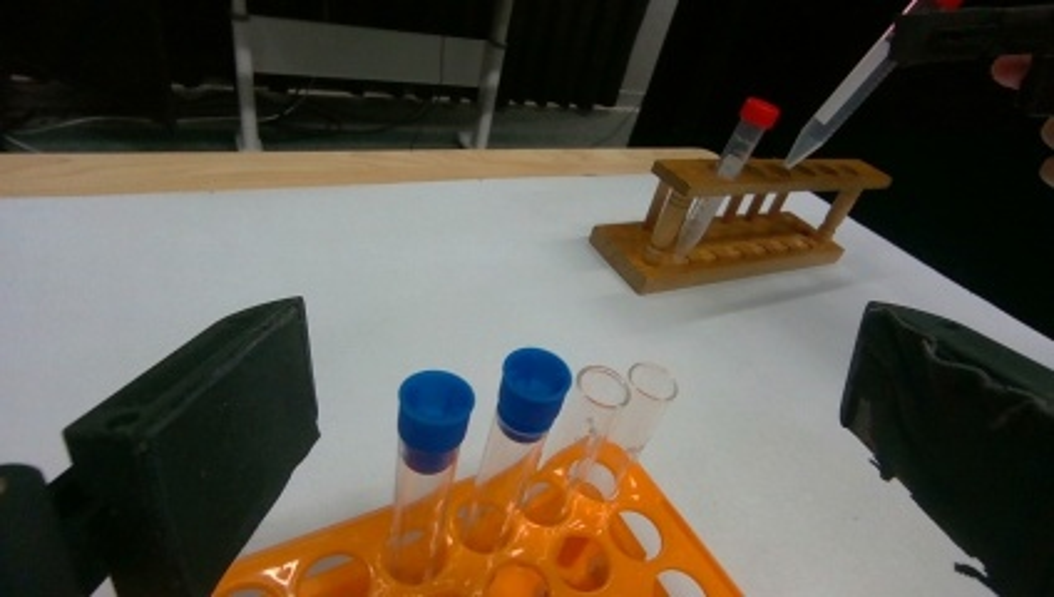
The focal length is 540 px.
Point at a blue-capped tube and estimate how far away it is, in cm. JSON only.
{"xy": [535, 374], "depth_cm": 12.8}
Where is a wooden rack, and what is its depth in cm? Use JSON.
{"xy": [759, 242], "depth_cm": 45.4}
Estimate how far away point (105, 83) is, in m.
1.44
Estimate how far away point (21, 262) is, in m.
0.27
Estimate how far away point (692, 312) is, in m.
0.37
